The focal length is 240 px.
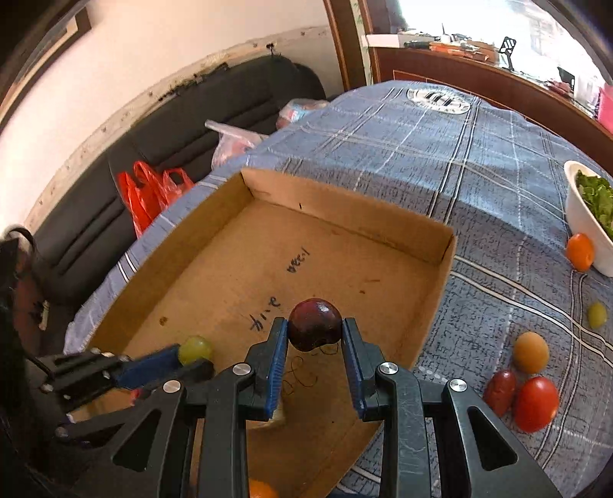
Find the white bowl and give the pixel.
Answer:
(586, 230)

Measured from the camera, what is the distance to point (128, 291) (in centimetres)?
16.2

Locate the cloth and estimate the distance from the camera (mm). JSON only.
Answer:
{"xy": [497, 161], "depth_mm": 205}

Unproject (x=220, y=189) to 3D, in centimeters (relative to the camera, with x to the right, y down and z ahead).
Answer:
(-8.9, -7.2, 20.8)

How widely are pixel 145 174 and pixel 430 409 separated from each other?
101.0 cm

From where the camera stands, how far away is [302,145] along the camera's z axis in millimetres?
281

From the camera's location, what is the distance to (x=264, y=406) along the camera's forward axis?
66 mm

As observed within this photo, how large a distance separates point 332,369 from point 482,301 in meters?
0.112

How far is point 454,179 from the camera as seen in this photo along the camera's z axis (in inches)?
7.83

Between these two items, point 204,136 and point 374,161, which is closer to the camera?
point 374,161

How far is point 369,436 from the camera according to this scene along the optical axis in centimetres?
8.0

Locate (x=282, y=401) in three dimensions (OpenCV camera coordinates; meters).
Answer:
(-0.018, 0.081, 0.122)

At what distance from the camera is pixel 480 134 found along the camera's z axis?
0.797 ft

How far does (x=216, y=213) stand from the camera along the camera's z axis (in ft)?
0.699

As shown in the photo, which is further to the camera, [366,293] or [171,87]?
[171,87]

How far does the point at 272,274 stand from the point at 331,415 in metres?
0.108

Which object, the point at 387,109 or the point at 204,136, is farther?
the point at 204,136

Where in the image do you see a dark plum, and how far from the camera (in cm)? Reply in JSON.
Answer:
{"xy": [314, 325], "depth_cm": 11.4}

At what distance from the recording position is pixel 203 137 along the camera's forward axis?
2.674 ft

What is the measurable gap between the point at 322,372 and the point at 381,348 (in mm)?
38
